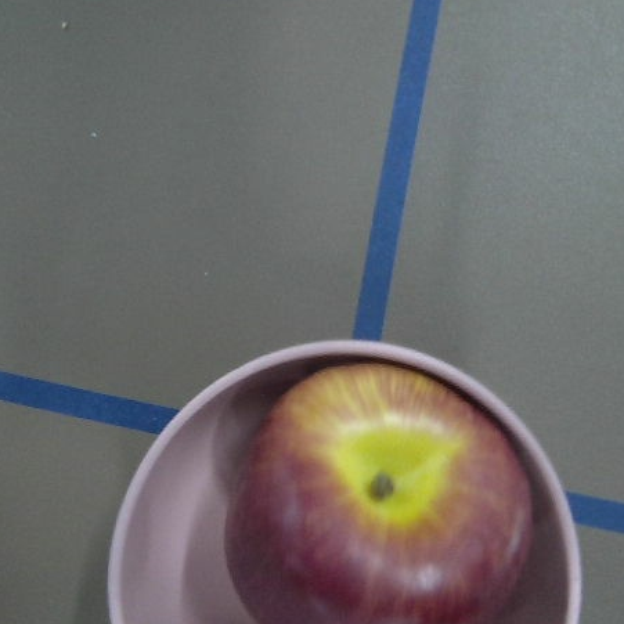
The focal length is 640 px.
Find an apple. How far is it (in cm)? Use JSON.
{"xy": [379, 520], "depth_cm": 16.0}
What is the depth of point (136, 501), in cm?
16.8
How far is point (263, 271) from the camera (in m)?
0.23
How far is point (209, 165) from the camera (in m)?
0.23
